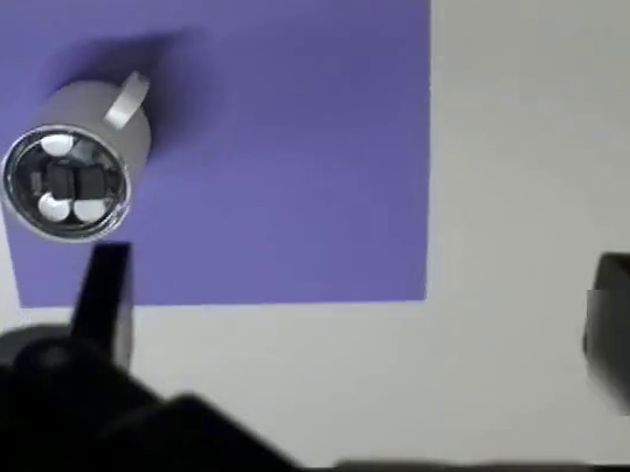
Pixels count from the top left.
Comparing how far the lid at <68, 184> and the spot at <232, 313> are from the camera, the farther is the spot at <232, 313>.
Between the spot at <592, 66> and the spot at <343, 422>, the one more in the foreground is the spot at <592, 66>.
The spot at <277, 209> appears at a camera distance of 65.6 cm.
The camera is separated from the spot at <410, 222> by 66.5 cm.
Looking through the camera, the spot at <90, 59> is about 59.4 cm away.
The spot at <208, 340> sits 71.0 cm from the camera.
